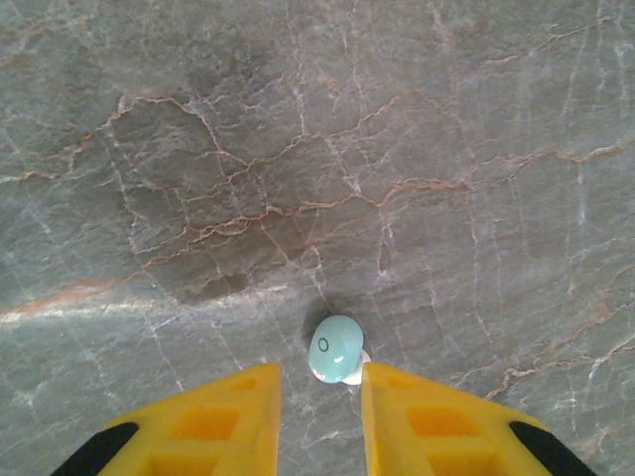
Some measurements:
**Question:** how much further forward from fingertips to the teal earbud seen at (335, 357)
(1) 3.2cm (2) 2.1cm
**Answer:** (2) 2.1cm

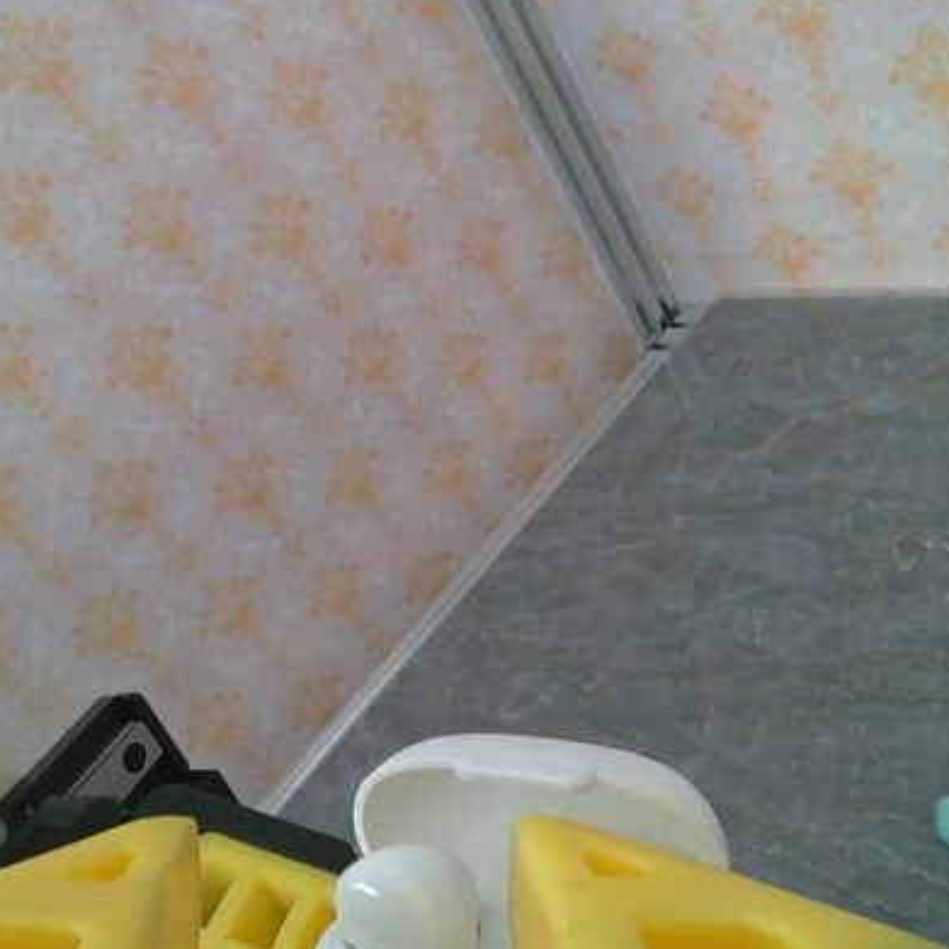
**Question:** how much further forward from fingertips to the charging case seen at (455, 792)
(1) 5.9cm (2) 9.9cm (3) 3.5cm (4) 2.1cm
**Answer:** (4) 2.1cm

